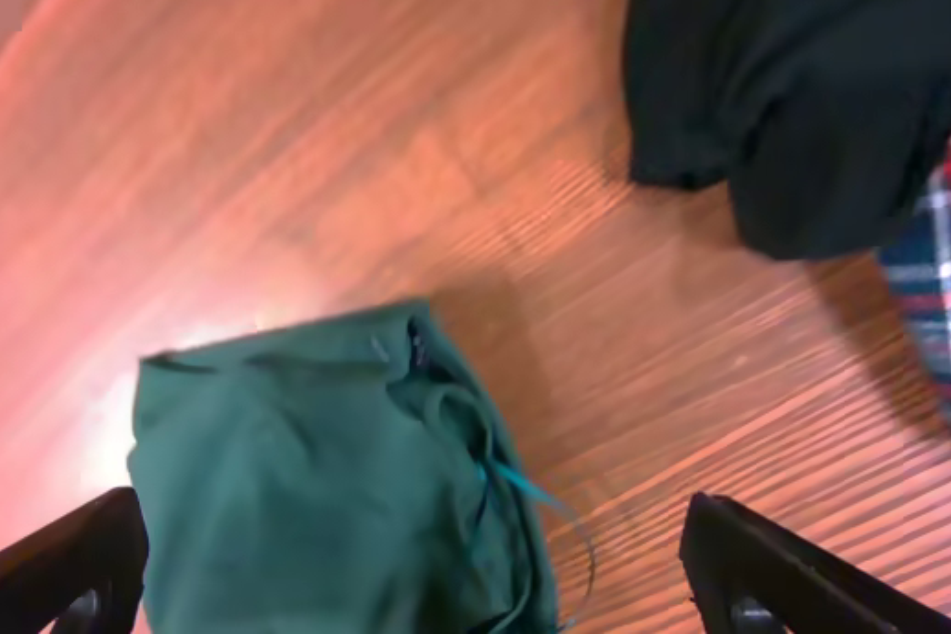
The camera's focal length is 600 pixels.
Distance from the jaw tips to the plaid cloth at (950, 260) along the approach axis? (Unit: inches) 5.2
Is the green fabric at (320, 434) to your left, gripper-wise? Yes
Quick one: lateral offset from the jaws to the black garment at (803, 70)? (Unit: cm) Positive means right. 12.1
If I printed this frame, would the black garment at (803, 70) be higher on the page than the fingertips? Yes
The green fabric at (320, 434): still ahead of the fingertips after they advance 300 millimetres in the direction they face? No
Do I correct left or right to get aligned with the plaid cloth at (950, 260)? right
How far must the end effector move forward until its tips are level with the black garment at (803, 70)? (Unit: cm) 13.5
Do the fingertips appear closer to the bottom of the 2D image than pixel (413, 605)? No
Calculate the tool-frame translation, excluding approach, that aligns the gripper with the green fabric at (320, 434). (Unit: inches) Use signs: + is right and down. -2.4, 5.4
